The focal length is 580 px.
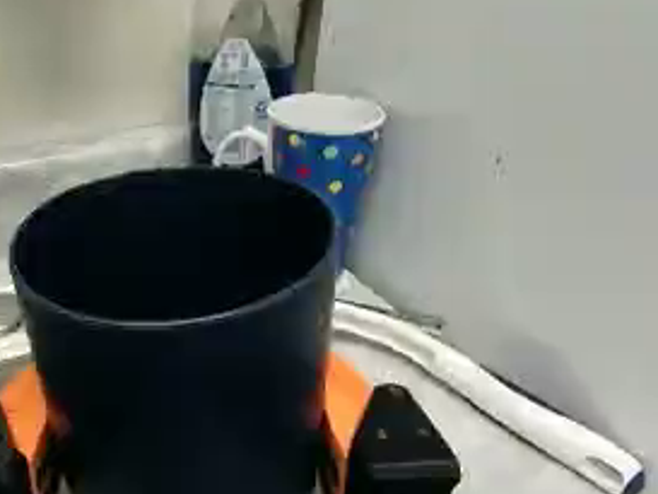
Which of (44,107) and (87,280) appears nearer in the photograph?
(87,280)

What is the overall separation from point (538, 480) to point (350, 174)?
23.0 centimetres

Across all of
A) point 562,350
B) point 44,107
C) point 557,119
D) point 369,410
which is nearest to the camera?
point 369,410

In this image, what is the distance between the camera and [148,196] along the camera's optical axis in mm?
169

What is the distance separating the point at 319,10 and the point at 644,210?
312mm

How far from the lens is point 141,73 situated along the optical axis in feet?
1.632

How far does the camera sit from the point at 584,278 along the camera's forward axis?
37.4 cm

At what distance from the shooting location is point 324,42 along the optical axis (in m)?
0.514

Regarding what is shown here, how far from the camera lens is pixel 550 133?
37.2cm

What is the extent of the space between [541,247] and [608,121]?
82mm

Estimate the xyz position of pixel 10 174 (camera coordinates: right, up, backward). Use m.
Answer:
(-0.267, 0.063, -0.443)

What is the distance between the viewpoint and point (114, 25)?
18.22 inches

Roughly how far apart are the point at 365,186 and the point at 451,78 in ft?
0.324

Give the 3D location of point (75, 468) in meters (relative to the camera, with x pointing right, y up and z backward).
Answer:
(-0.059, -0.053, -0.125)

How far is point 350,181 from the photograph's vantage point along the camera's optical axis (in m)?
0.451

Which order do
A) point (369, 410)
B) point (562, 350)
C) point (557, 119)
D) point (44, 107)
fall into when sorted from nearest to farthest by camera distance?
point (369, 410), point (557, 119), point (562, 350), point (44, 107)

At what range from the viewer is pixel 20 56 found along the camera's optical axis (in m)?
0.427

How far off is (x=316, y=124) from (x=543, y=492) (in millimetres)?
283

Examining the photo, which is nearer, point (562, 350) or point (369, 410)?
point (369, 410)

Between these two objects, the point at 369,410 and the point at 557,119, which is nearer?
the point at 369,410

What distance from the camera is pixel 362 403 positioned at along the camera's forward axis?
15.7 cm

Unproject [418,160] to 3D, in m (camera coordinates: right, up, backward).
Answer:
(0.062, 0.064, -0.457)

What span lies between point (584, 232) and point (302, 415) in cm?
28.1
